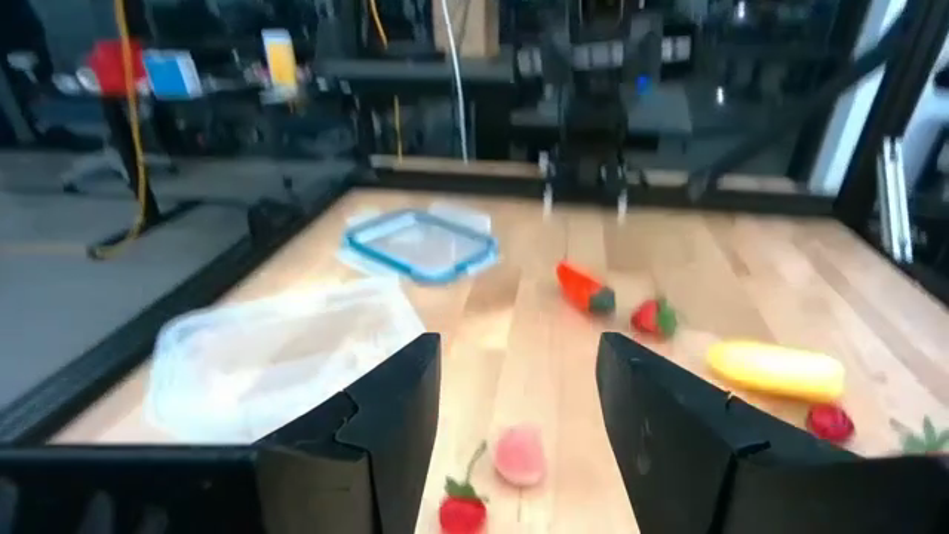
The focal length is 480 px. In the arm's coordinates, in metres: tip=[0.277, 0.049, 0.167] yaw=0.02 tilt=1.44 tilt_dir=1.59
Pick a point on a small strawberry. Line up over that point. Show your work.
Small strawberry: at (463, 511)
Spot straight below the gripper: below the picture
Offset right in the picture ≈ -0.018 m
Offset up in the picture ≈ 0.083 m
Picture right, in the arm's axes = (cos(yaw), sin(yaw)) = (cos(0.02), sin(0.02)) = (1.000, 0.020)
Picture up, in the arm's axes = (-sin(yaw), cos(yaw)) = (-0.020, 1.000)
Move = offset right × picture right + offset up × picture up = -0.018 × (1.000, 0.020) + 0.083 × (-0.020, 1.000) = (-0.020, 0.083) m
New position = tip + move = (0.277, 0.049) + (-0.020, 0.083) = (0.257, 0.132) m
Length of the move = √((-0.020)² + 0.083²) = 0.085 m
Lined up already (within 0.02 m)? 0.085 ≥ 0.02, so no
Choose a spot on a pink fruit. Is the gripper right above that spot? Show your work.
Pink fruit: at (519, 465)
Spot straight below the gripper: below the picture
Offset right in the picture ≈ 0.015 m
Offset up in the picture ≈ 0.112 m
Picture right, in the arm's axes = (cos(yaw), sin(yaw)) = (cos(0.02), sin(0.02)) = (1.000, 0.020)
Picture up, in the arm's axes = (-sin(yaw), cos(yaw)) = (-0.020, 1.000)
Move = offset right × picture right + offset up × picture up = 0.015 × (1.000, 0.020) + 0.112 × (-0.020, 1.000) = (0.013, 0.112) m
New position = tip + move = (0.277, 0.049) + (0.013, 0.112) = (0.290, 0.161) m
Length of the move = √(0.013² + 0.112²) = 0.113 m
Lined up (within 0.02 m)? 0.113 ≥ 0.02, so no
